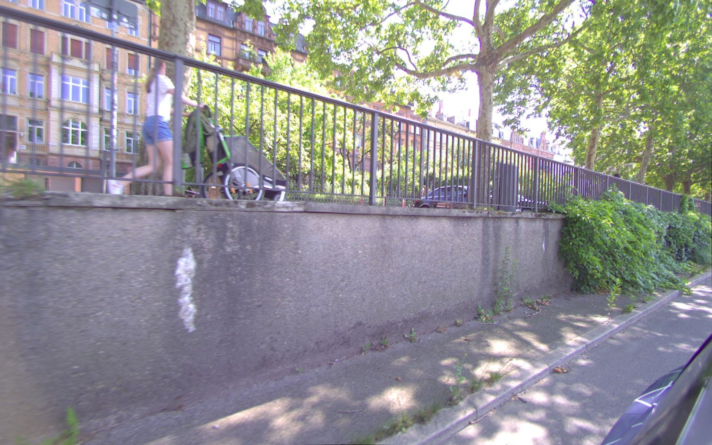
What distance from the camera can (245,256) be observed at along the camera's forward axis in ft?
9.42

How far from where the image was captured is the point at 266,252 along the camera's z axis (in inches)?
118

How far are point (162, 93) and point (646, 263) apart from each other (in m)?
10.4

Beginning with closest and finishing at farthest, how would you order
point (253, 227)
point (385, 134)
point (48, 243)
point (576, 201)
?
1. point (48, 243)
2. point (253, 227)
3. point (385, 134)
4. point (576, 201)

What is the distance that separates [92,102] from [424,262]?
340cm

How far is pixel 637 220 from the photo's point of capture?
8.42 m

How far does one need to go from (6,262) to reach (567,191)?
828 centimetres

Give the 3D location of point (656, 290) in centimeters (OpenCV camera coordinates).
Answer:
(611, 138, 736)

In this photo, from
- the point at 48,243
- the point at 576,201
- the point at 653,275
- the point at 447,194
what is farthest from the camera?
the point at 653,275

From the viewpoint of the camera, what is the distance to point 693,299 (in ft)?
24.3

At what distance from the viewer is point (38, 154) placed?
2.20 meters

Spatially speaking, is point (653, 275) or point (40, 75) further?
point (653, 275)

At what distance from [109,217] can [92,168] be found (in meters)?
0.33

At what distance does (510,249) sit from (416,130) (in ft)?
8.29

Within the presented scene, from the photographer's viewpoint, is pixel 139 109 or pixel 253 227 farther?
pixel 253 227

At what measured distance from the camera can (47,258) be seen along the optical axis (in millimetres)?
2120

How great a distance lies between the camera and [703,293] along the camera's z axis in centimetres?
805

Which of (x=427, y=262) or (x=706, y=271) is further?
(x=706, y=271)

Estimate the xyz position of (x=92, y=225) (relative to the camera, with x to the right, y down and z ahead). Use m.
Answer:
(-1.59, 0.04, 2.26)

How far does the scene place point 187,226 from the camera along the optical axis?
2.62 meters

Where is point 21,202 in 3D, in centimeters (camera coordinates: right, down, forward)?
(-183, -8, 204)

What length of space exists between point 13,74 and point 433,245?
3.87m

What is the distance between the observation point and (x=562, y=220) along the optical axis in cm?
689
